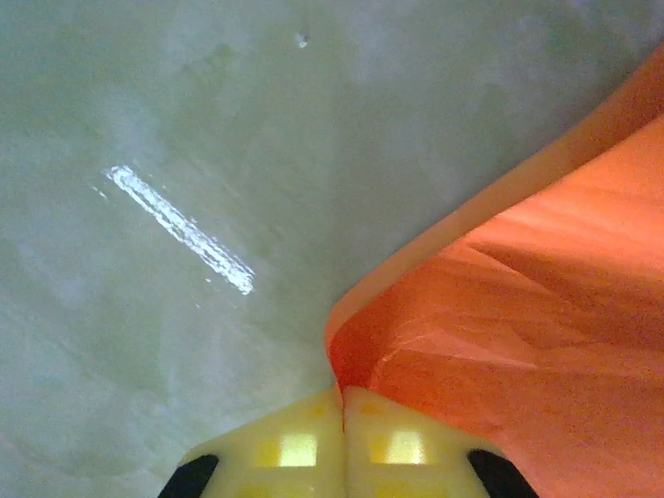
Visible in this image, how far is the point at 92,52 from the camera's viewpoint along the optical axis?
78 mm

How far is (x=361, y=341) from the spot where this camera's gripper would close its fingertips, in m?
0.02

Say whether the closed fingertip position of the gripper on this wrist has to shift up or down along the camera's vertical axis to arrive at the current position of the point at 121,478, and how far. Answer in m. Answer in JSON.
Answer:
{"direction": "down", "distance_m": 0.023}

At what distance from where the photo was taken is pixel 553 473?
98 millimetres

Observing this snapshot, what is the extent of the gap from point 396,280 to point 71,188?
0.237 feet

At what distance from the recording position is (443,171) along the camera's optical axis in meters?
0.08

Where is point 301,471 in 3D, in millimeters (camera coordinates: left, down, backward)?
(5, 33, -59)

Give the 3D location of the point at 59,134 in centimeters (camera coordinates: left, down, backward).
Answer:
(5.7, -2.4, -8.3)

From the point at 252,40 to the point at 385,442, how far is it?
0.255 feet

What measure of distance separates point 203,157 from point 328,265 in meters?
0.03

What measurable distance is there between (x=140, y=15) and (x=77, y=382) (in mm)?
84

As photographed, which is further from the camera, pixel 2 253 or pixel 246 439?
pixel 2 253

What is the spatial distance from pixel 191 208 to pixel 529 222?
0.07 meters

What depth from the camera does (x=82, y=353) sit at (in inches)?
3.75

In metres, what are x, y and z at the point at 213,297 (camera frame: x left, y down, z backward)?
(0.027, 0.011, -0.090)

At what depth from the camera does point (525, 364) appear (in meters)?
0.09

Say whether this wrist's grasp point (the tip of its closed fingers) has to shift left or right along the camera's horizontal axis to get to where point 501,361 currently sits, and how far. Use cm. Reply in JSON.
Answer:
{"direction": "right", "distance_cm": 3.5}

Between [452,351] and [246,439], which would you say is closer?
[246,439]

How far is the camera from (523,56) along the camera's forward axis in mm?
74

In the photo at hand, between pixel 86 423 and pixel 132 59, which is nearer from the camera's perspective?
pixel 132 59

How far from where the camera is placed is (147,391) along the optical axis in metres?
0.10

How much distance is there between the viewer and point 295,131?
0.263 ft

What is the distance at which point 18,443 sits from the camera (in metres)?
0.10

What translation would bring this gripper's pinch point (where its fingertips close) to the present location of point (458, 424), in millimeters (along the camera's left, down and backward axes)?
(-27, 5, -1)
